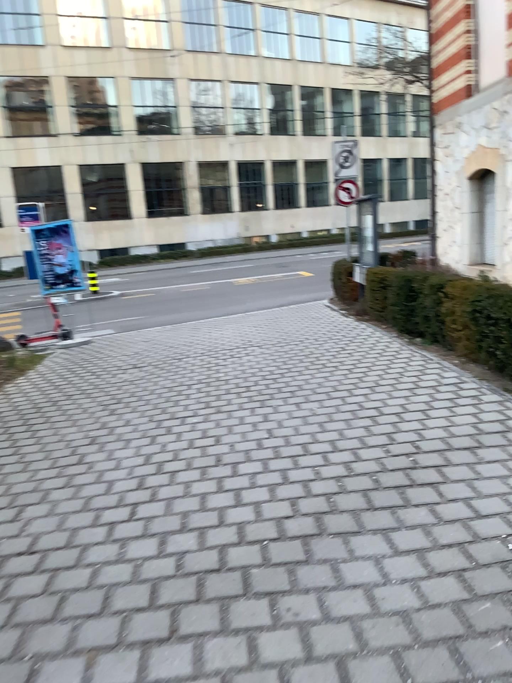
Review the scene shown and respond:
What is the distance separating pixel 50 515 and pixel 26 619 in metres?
0.95

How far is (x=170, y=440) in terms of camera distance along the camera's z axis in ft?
14.1

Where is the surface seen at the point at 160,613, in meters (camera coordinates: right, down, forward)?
(-0.38, 1.13, 2.30)

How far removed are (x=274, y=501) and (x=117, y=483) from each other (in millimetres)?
1084

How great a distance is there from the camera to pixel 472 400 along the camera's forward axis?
455 cm

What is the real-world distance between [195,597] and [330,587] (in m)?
0.57

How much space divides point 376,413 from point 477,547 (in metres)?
1.88

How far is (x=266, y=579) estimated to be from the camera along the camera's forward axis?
2.47 meters

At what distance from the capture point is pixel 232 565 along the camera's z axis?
259 centimetres

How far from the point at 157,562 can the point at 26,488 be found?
4.75 ft

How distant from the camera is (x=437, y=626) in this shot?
6.88 ft

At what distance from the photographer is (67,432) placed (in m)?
4.76

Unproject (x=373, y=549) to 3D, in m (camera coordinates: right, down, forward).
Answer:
(0.55, 1.00, 2.63)

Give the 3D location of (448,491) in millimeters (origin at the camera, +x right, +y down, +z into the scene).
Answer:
(1052, 854, 3094)

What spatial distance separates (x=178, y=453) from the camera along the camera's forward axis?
4.01 meters

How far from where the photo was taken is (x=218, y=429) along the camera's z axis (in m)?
4.44

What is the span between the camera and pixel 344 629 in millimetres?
2121
